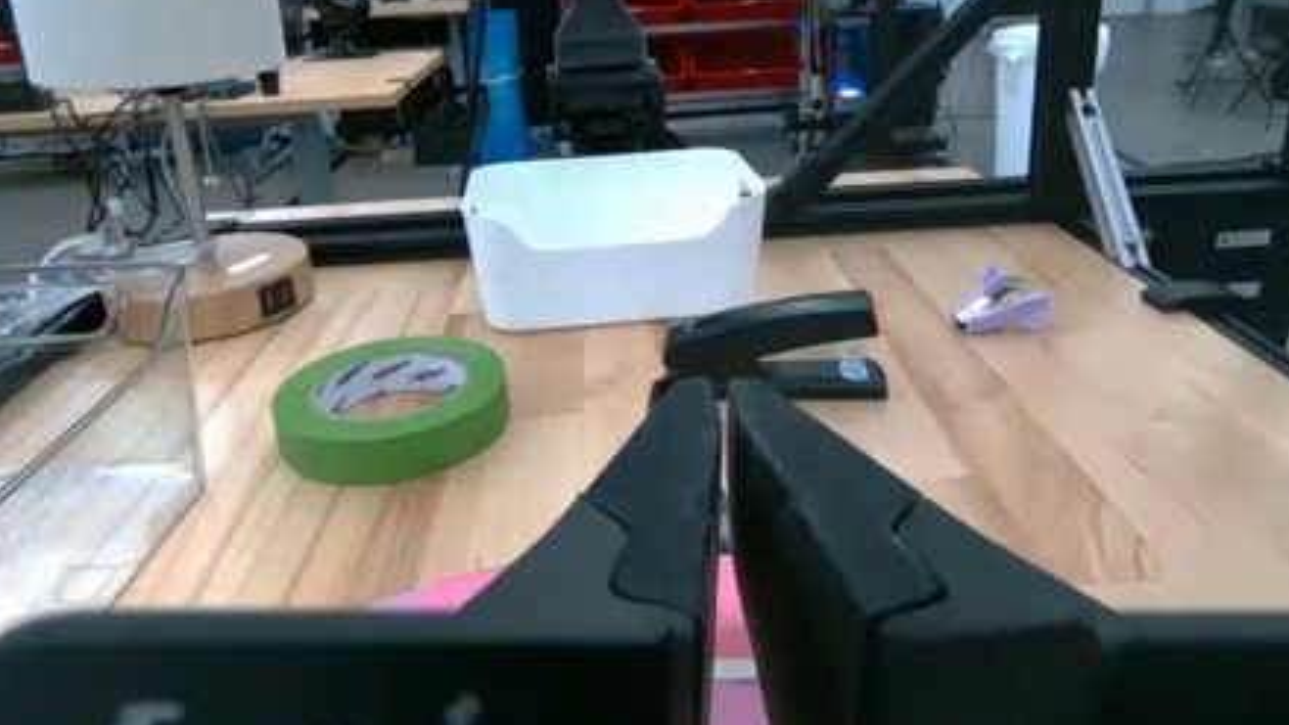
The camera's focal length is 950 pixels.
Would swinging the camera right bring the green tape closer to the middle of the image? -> no
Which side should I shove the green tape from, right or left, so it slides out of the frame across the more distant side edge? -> left
